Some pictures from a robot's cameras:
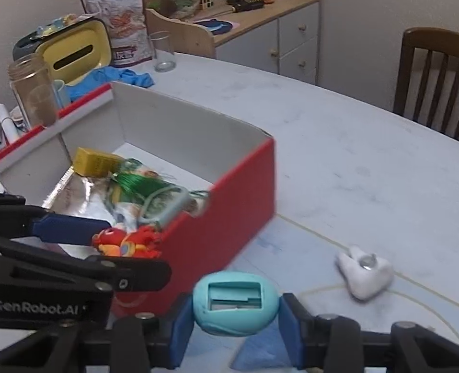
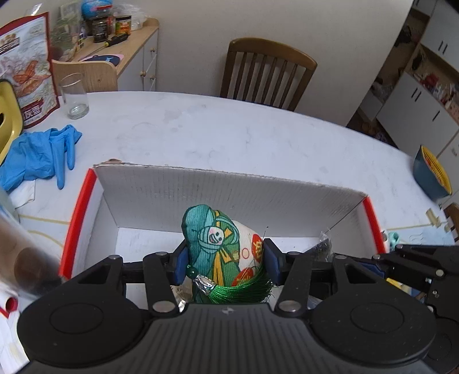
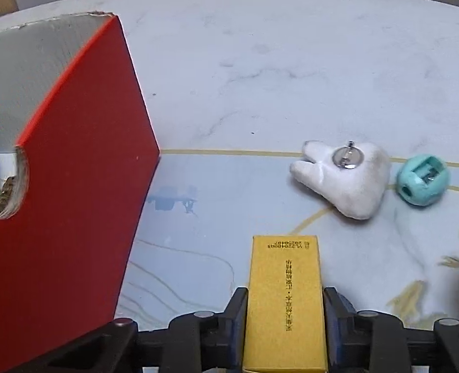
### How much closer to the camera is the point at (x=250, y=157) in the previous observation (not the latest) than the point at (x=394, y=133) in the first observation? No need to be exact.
0.16 metres.

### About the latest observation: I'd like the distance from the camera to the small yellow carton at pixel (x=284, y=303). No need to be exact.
0.13 metres.

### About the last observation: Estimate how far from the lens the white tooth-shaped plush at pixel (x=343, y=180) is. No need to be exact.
0.20 metres.

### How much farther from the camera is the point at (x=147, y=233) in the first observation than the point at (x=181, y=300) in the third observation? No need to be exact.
0.03 metres.

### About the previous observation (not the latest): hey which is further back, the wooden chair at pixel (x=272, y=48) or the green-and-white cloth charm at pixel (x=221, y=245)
The wooden chair.

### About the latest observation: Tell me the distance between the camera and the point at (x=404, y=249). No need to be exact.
0.19 metres.

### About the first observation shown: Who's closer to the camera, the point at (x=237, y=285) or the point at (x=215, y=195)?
The point at (x=237, y=285).

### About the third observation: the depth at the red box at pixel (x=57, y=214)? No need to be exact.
0.14 metres.

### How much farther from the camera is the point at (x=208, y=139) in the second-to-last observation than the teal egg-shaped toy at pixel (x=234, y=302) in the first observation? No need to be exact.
0.22 metres.

